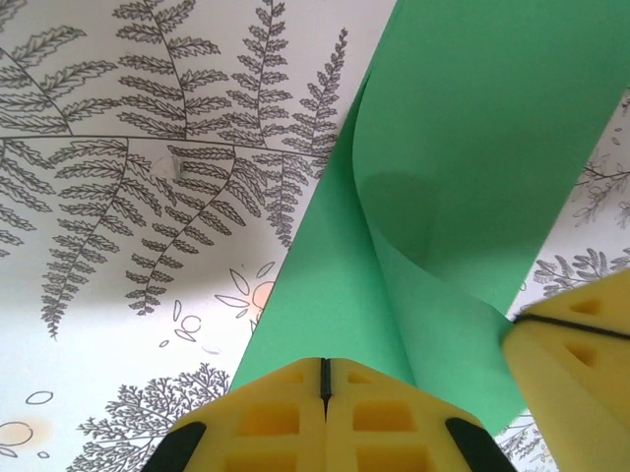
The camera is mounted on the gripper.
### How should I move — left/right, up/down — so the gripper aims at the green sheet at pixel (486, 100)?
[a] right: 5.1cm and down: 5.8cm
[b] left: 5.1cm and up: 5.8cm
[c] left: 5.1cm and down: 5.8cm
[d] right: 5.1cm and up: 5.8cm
[d]

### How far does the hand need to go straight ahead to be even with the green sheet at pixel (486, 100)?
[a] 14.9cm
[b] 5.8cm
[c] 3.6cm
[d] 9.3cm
[b]

